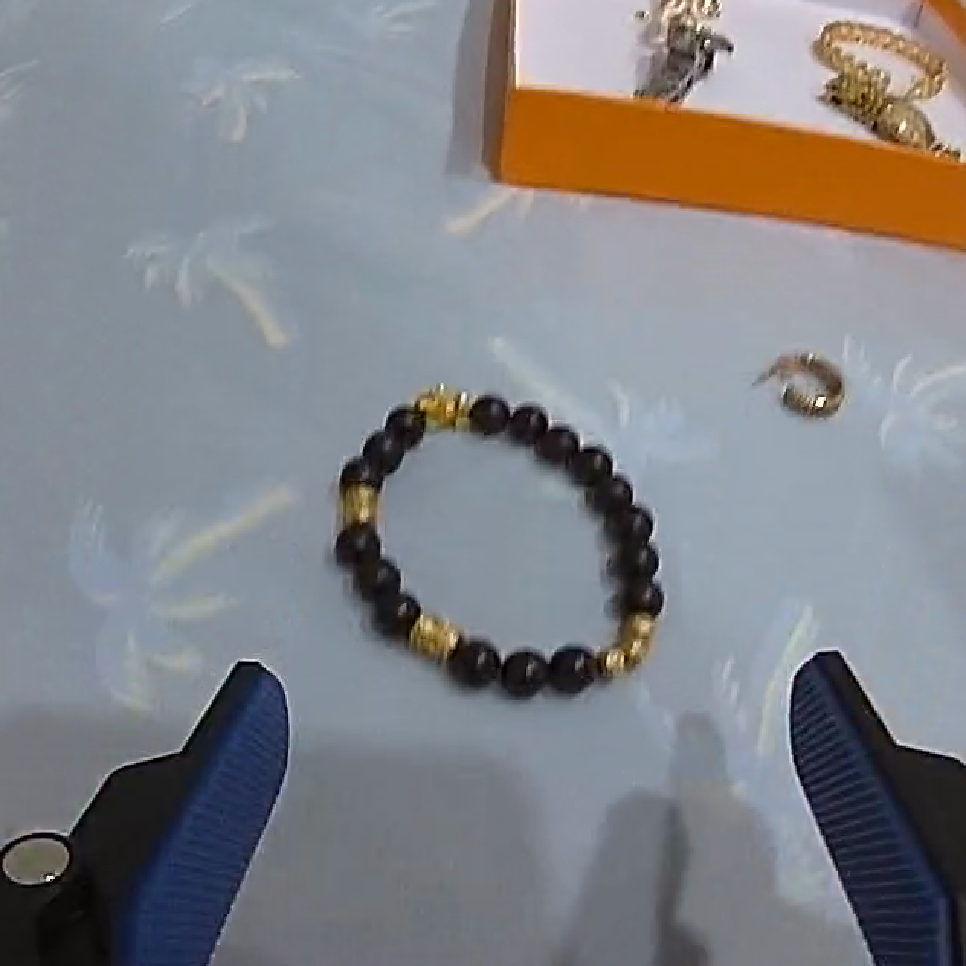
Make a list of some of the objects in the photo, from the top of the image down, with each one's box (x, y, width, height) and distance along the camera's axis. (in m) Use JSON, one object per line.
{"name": "gold chain jewelry", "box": [812, 21, 151, 139], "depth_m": 0.327}
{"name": "gold ring", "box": [755, 353, 90, 65], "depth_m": 0.217}

